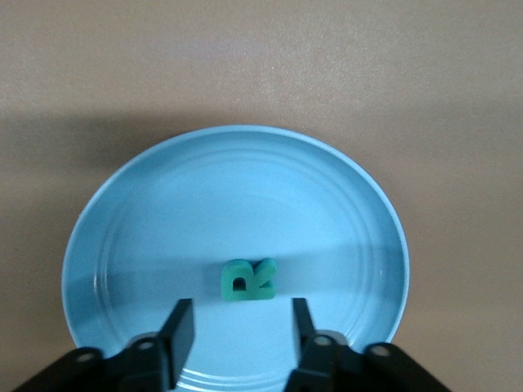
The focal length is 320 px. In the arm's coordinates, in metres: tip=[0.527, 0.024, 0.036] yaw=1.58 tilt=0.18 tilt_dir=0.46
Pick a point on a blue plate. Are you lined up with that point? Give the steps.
Blue plate: pixel (213, 196)
Where the gripper would land: (241, 286)
Offset right in the image ≈ -0.014 m
Offset up in the image ≈ 0.054 m
Image right, in the arm's axes = (cos(yaw), sin(yaw)) = (cos(1.58), sin(1.58)) = (-0.009, 1.000)
Image up, in the arm's axes = (-sin(yaw), cos(yaw)) = (-1.000, -0.009)
Move = offset right * image right + offset up * image up = -0.014 * (-0.009, 1.000) + 0.054 * (-1.000, -0.009) = (-0.054, -0.014) m
Goal = tip + move = (0.527, 0.024) + (-0.054, -0.014) = (0.473, 0.010) m
Length of the move = sqrt((-0.054)^2 + (-0.014)^2) = 0.056 m
Lined up (within 0.02 m)? 0.056 >= 0.02, so no
